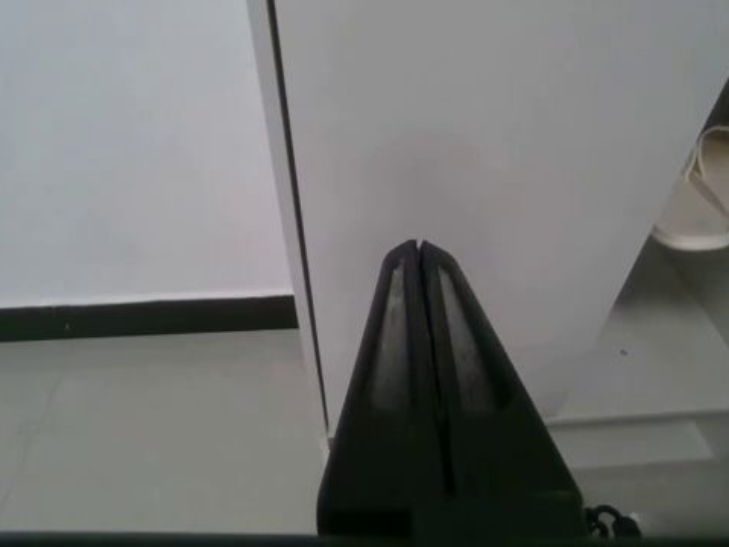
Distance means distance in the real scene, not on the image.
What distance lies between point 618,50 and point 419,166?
11.0cm

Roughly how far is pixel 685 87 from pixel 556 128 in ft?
0.221

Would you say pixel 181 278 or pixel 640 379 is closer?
pixel 640 379

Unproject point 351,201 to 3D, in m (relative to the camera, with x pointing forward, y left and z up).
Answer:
(0.283, 0.007, 0.040)

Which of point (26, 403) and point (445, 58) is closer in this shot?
point (445, 58)

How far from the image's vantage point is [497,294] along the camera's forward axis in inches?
13.82

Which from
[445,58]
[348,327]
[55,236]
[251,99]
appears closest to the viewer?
[445,58]

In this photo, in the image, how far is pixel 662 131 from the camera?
272 mm

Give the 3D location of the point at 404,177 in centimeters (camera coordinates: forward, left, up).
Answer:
(27.6, -2.2, 5.3)

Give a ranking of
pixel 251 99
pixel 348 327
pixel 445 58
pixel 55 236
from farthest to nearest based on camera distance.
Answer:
pixel 55 236 → pixel 251 99 → pixel 348 327 → pixel 445 58

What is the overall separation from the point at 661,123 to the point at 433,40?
0.455 feet

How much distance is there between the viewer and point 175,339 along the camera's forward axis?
2.425 ft

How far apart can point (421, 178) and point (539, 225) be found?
0.087 meters

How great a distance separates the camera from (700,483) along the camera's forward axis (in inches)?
23.40

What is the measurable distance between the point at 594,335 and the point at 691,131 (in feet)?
0.584

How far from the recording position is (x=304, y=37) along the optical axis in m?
0.220

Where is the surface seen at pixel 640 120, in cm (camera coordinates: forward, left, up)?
(26.6, -14.8, 8.2)

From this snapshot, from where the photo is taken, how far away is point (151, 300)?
2.320ft

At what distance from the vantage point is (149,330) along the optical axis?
2.417 ft

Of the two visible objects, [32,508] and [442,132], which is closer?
[442,132]

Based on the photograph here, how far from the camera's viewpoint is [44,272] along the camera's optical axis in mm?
672

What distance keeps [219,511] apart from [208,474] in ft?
0.154

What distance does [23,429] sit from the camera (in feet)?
2.145
